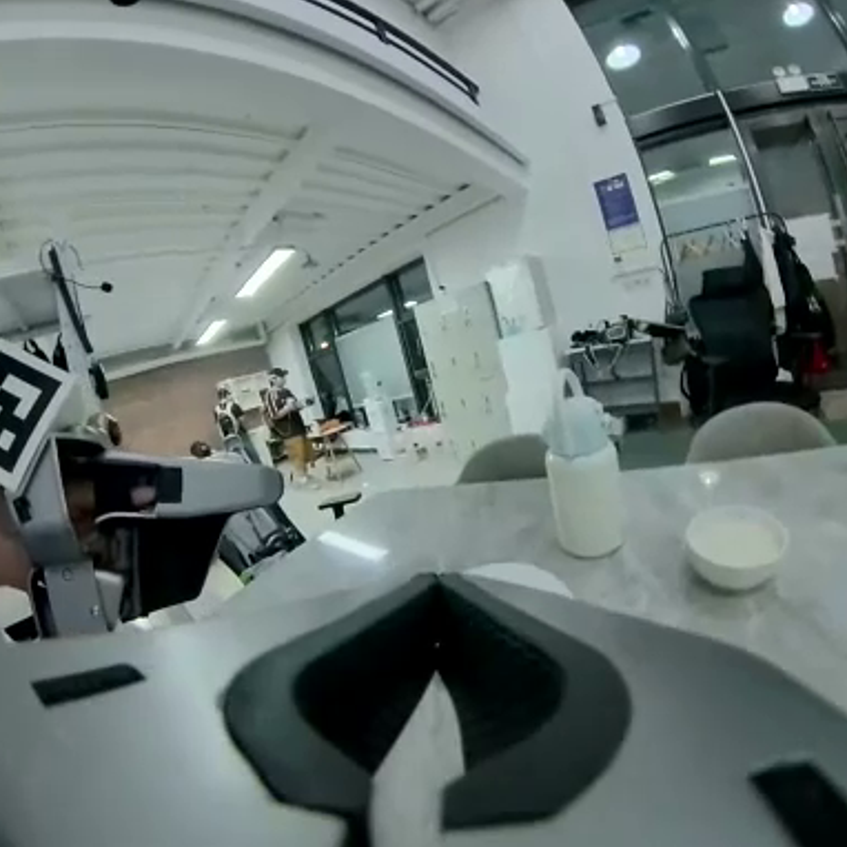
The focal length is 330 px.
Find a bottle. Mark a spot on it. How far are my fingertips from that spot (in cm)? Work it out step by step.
Where the fingertips would meet: at (420, 568), depth ≈ 10.7 cm
Bottle: at (584, 466), depth ≈ 34.3 cm
Forward = object depth − fingertip depth = 34.3 − 10.7 = 23.6 cm
Right of the fingertips ≈ 16.2 cm
Down from the fingertips ≈ 0.7 cm
Total distance = √(forward² + right² + down²) = √(23.6² + 16.2² + 0.7²) = 28.6 cm
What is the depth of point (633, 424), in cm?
263.3
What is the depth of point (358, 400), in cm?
494.6
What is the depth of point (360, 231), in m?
3.461
